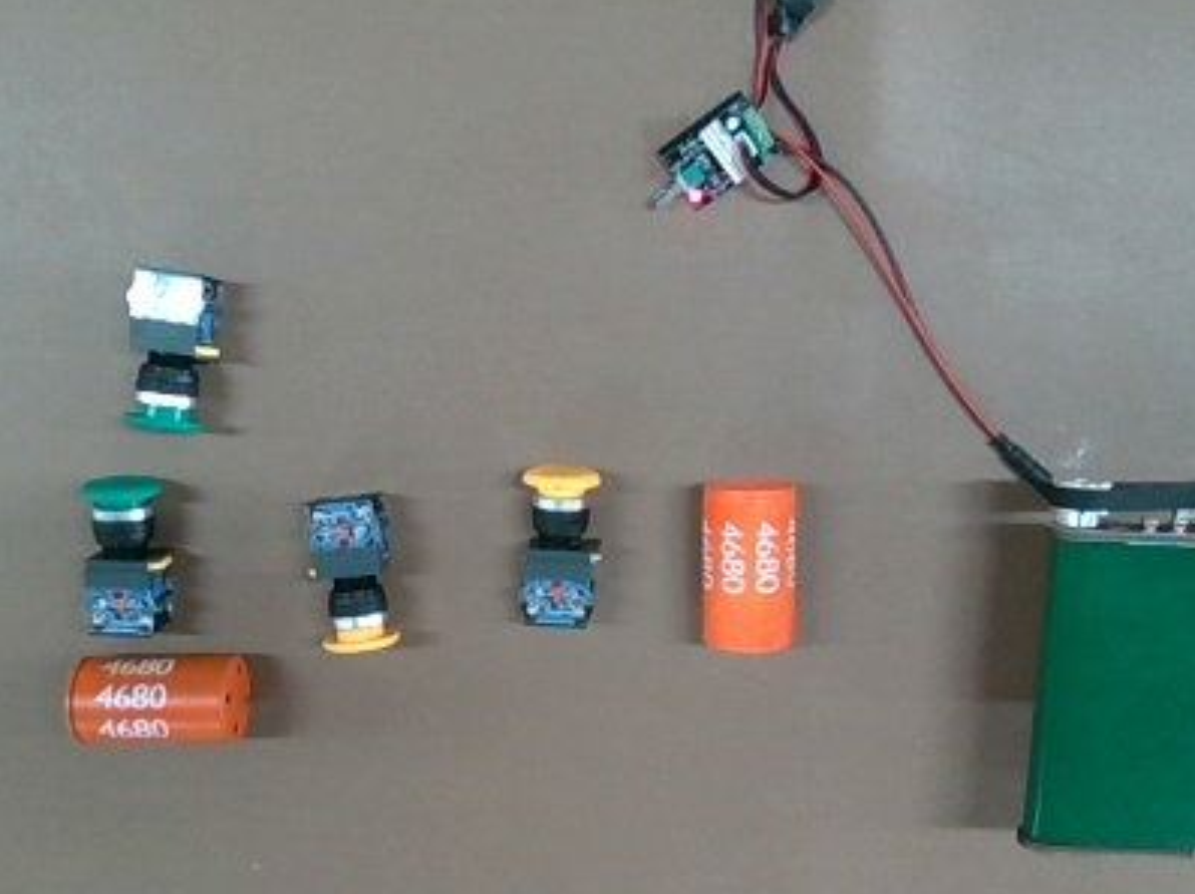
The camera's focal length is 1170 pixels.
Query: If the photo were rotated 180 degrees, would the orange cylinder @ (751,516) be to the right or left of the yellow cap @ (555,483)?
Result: left
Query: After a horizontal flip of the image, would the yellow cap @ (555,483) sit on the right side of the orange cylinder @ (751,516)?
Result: yes
